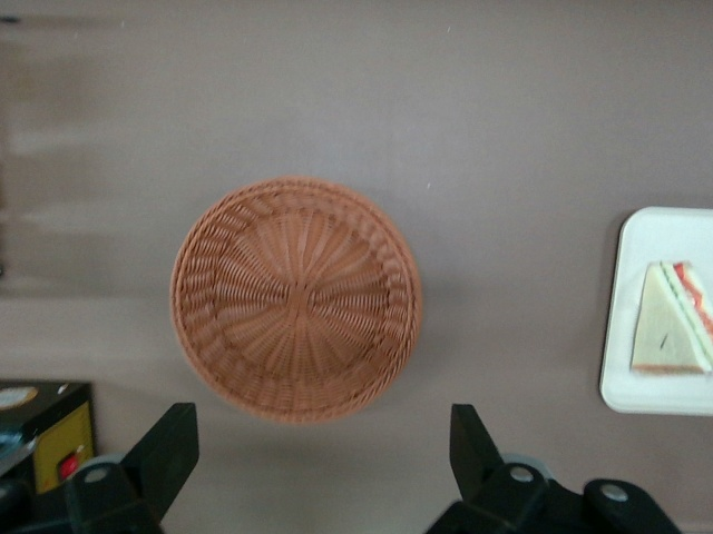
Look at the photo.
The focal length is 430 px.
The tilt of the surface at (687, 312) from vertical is 90°.
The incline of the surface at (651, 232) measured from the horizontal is 1°.
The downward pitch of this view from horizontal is 82°.
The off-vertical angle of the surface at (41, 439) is 0°.
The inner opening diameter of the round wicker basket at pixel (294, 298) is 27.4 centimetres.
